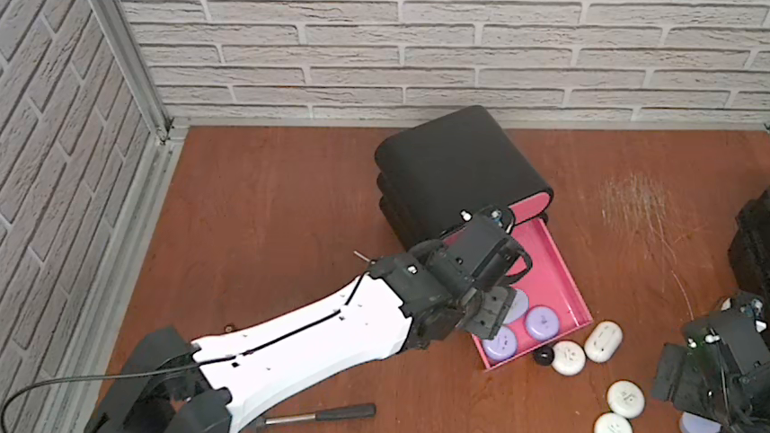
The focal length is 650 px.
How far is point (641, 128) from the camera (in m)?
1.247
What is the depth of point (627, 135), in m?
1.236
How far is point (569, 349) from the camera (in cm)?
92.8
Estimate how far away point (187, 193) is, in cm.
112.9
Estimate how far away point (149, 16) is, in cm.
108.5
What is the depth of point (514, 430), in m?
0.875
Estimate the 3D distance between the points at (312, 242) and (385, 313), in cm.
53.3
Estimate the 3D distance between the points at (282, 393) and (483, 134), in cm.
58.6
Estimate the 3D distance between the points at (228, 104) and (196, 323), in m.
0.462
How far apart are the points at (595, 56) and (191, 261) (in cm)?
77.0
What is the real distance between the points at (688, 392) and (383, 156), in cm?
51.5
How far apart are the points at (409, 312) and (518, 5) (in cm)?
67.7
